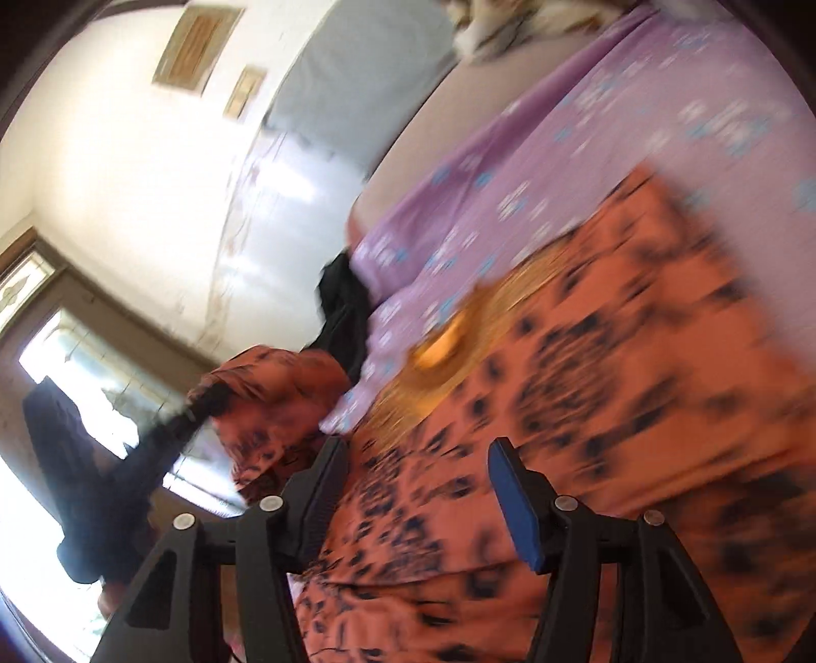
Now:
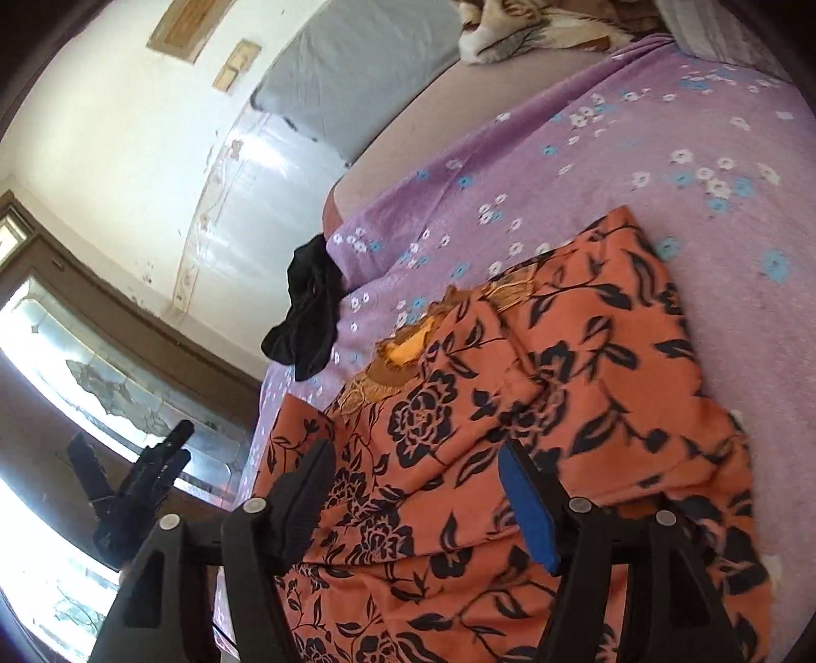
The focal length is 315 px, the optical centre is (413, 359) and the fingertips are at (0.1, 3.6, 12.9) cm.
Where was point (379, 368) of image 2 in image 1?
[409, 375]
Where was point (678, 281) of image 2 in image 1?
[714, 230]
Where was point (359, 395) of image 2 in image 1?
[390, 405]
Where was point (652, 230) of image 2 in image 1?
[678, 185]
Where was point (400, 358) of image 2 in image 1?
[429, 362]
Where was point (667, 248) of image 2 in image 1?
[696, 199]
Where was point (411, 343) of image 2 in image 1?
[439, 344]
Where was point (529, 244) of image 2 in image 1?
[554, 225]
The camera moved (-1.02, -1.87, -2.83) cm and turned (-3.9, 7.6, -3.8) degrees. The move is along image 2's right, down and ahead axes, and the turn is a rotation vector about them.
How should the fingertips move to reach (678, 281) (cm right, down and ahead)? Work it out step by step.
Same point in image 1: (714, 230)
Lens distortion: too large to triangulate
Depth ≈ 14.7 cm
Right of the camera ≈ 17.4 cm
Down from the camera ≈ -5.1 cm
From the fingertips = (right, down, depth) − fingertips = (17.4, -5.1, 14.7) − (0.1, 3.6, 12.9) = (17.3, -8.7, 1.8) cm
Would closing now pinch that exact spot? no
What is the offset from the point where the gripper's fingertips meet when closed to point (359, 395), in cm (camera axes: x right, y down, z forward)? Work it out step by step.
Same point in image 1: (390, 405)
Lens distortion: too large to triangulate
Depth ≈ 37.7 cm
Right of the camera ≈ -6.6 cm
Down from the camera ≈ 4.4 cm
From the fingertips = (right, down, depth) − fingertips = (-6.6, 4.4, 37.7) − (0.1, 3.6, 12.9) = (-6.7, 0.8, 24.8) cm
Would closing now pinch that exact spot? no
